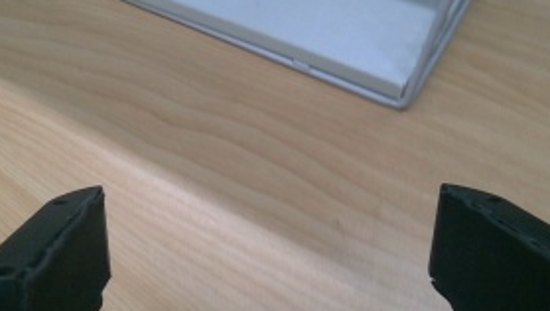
the spot at (241, 174) vs the spot at (539, 24) closest - The spot at (241, 174)
the spot at (125, 237) vs the spot at (430, 115) closest - The spot at (125, 237)
the spot at (314, 62) vs the spot at (249, 247) closest - The spot at (249, 247)
